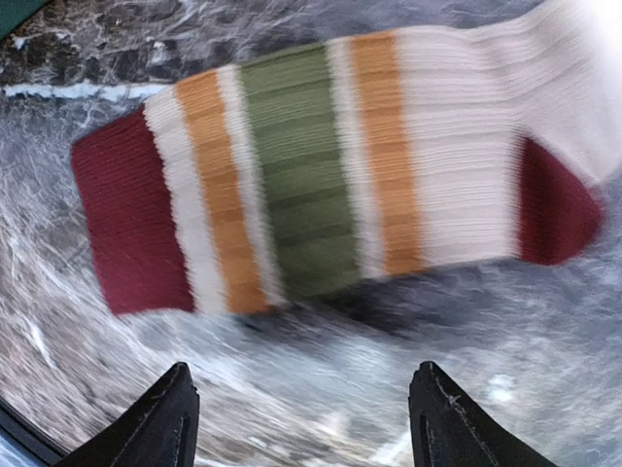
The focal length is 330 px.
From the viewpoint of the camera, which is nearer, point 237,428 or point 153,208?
point 153,208

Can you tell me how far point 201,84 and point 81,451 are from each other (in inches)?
4.39

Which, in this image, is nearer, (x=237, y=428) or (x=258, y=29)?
(x=258, y=29)

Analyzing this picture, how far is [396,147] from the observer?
0.10 metres

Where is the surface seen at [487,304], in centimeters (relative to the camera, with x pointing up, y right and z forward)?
(-2.8, 7.4, 11.8)

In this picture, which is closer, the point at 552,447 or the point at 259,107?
the point at 259,107

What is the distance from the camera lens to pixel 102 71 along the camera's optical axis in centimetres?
10.7

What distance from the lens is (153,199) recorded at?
0.369 feet

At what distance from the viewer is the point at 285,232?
0.11 metres

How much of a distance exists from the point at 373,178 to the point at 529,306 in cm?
8.9

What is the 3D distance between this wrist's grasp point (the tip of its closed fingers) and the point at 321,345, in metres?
0.03

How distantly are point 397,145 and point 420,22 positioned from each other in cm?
4.9

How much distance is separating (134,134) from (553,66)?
17.0cm

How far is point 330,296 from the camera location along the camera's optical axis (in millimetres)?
119

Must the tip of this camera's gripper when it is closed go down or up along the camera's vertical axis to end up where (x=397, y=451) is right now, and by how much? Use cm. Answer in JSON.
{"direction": "down", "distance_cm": 5.3}

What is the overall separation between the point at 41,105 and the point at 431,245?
17.4 cm

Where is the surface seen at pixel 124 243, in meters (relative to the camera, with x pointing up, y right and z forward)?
(-0.004, -0.068, 0.115)

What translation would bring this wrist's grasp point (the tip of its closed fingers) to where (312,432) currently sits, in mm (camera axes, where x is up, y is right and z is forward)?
(-37, 4, 38)

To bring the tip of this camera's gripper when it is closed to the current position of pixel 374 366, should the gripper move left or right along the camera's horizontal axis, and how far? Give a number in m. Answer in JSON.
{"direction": "right", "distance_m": 0.029}

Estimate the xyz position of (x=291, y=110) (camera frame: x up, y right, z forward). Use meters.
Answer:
(0.041, -0.004, 0.107)

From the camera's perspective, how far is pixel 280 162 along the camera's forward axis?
0.360ft

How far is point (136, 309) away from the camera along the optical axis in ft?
0.39

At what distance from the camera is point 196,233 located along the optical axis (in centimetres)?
11.3

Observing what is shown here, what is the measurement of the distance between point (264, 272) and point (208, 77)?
71 mm

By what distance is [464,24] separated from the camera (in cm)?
9.9
